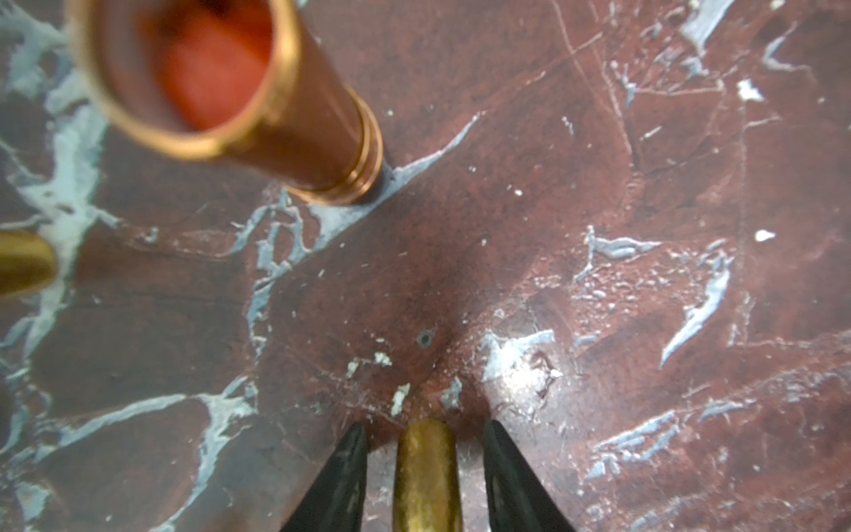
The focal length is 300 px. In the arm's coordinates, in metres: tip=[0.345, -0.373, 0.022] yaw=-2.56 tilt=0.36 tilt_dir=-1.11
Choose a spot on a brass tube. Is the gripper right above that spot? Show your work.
Brass tube: pixel (427, 495)
Going straight down, the gripper lands at: (425, 433)
Gap right in the picture ≈ 0.000 m
Gap up in the picture ≈ -0.004 m
Picture right, in the arm's axes = (cos(yaw), sin(yaw)) = (cos(-2.56), sin(-2.56)) = (-0.836, -0.549)
Picture up, in the arm's axes = (-sin(yaw), cos(yaw)) = (0.549, -0.836)
Move = gap right × picture right + gap up × picture up = 0.000 × (-0.836, -0.549) + (-0.004) × (0.549, -0.836) = (-0.002, 0.003) m
Target = tip + move = (0.345, -0.373) + (-0.002, 0.003) = (0.343, -0.370) m
Distance to move = √((-0.002)² + 0.003²) = 0.004 m
Lined up (within 0.02 m)? 0.004 < 0.02, so yes
